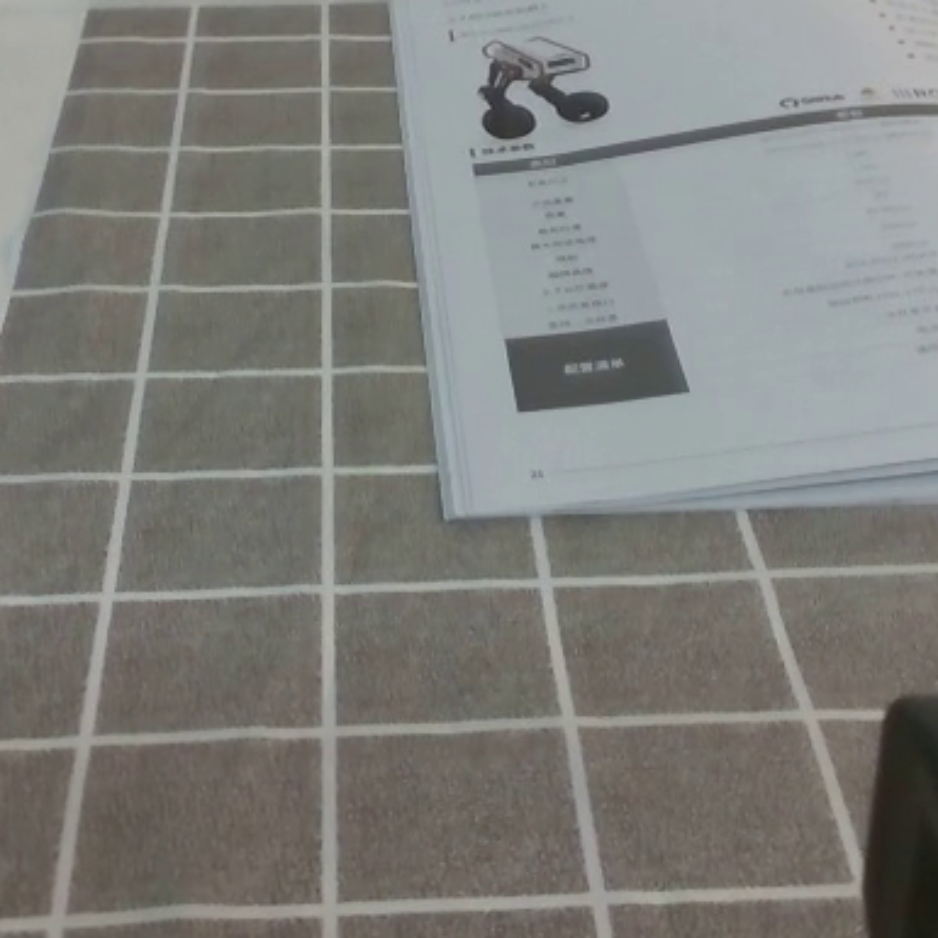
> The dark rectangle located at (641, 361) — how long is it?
approx. 44 mm
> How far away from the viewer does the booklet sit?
approx. 432 mm
